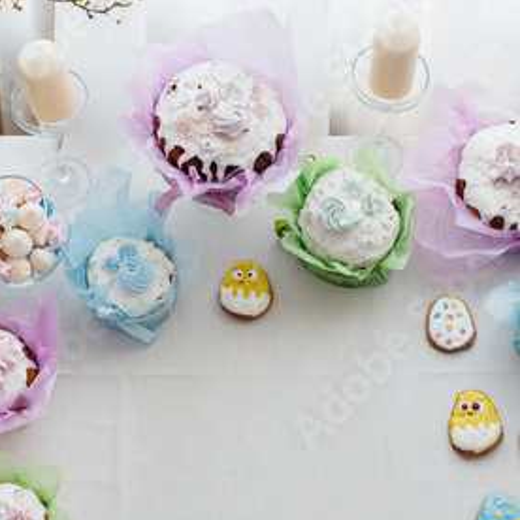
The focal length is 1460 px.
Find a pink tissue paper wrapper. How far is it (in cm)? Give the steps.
Pixel: (236, 49)
Edges: (200, 200), (240, 14)
Span in pixels = sqrt((240 - 200)^2 + (200 - 14)^2) = 190 px
Real span: about 20.0 cm
Distance = focal length * real span / span in pixels = 1460 * 20.0 / 190 = 153.7 cm
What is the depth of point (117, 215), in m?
1.55
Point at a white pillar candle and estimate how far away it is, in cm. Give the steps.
Pixel: (394, 57)
Edges: (389, 100), (400, 16)
Span in pixels = sqrt((400 - 389)^2 + (100 - 16)^2) = 85 px
Real span: about 8.9 cm
Distance = focal length * real span / span in pixels = 1460 * 8.9 / 85 = 152.9 cm
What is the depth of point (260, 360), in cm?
153.6
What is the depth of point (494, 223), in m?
1.52
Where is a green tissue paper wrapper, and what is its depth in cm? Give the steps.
Pixel: (330, 264)
Edges: (289, 187), (406, 262)
Span in pixels = sqrt((406 - 289)^2 + (262 - 187)^2) = 139 px
Real span: about 14.7 cm
Distance = focal length * real span / span in pixels = 1460 * 14.7 / 139 = 154.4 cm
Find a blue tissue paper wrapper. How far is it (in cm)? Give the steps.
Pixel: (127, 223)
Edges: (104, 170), (149, 341)
Span in pixels = sqrt((149 - 104)^2 + (341 - 170)^2) = 177 px
Real span: about 18.8 cm
Distance = focal length * real span / span in pixels = 1460 * 18.8 / 177 = 155.1 cm
